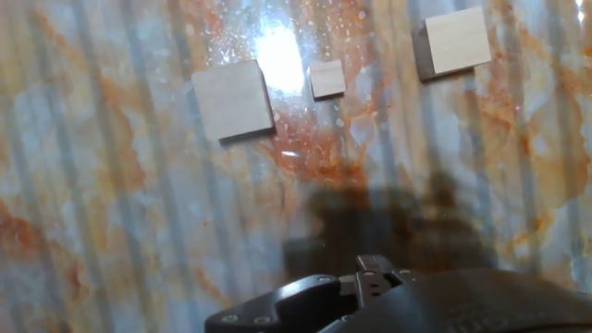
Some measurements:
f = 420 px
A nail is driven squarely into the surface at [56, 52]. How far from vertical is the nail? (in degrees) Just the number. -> 0
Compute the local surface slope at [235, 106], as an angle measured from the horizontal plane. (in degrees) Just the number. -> 1
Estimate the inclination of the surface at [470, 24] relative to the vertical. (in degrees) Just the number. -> 89
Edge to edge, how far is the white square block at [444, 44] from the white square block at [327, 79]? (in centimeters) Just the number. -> 7.1
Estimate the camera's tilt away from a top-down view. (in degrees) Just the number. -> 7
